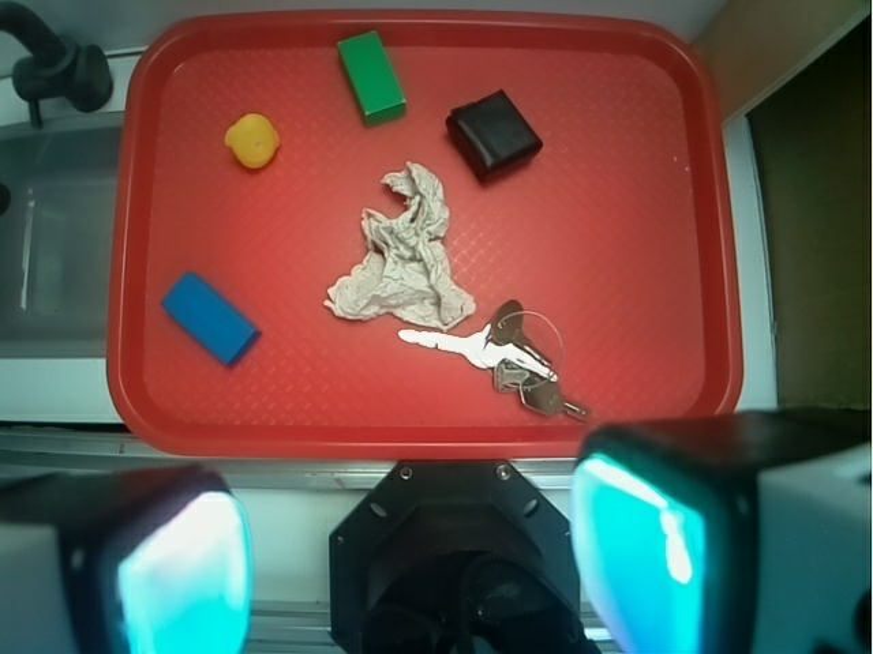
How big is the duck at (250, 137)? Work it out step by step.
True size: about 2.9 cm
Edge pixels: (237, 122), (270, 160)
Apparent size = sqrt((270 - 237)^2 + (160 - 122)^2) = 50 px
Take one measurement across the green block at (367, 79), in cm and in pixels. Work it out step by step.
True size: about 3.1 cm
Edge pixels: (350, 86), (394, 70)
Apparent size = sqrt((394 - 350)^2 + (86 - 70)^2) = 47 px
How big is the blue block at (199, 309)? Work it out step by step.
True size: about 6.1 cm
Edge pixels: (173, 285), (245, 351)
Apparent size = sqrt((245 - 173)^2 + (351 - 285)^2) = 98 px
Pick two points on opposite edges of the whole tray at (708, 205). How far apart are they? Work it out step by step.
True size: about 39.9 cm
Edge pixels: (115, 235), (731, 235)
Apparent size = 731 - 115 = 616 px
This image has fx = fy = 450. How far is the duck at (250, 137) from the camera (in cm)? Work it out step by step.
Distance = focal length * true size / apparent size = 450 * 2.9 / 50 = 26.1 cm
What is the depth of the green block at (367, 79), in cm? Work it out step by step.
Distance = focal length * true size / apparent size = 450 * 3.1 / 47 = 29.7 cm
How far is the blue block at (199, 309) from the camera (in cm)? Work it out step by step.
Distance = focal length * true size / apparent size = 450 * 6.1 / 98 = 28.0 cm
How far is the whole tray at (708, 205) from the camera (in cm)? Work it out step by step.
Distance = focal length * true size / apparent size = 450 * 39.9 / 616 = 29.1 cm
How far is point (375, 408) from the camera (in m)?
0.29
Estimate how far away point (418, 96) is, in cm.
30.4
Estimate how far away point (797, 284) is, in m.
0.28
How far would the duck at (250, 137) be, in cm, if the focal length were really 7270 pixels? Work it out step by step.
Distance = focal length * true size / apparent size = 7270 * 2.9 / 50 = 421.7 cm
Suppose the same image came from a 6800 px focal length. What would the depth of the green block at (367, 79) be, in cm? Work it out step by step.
Distance = focal length * true size / apparent size = 6800 * 3.1 / 47 = 448.5 cm
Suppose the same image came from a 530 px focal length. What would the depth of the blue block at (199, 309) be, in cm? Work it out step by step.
Distance = focal length * true size / apparent size = 530 * 6.1 / 98 = 33.0 cm
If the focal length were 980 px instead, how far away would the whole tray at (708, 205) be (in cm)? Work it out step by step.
Distance = focal length * true size / apparent size = 980 * 39.9 / 616 = 63.5 cm
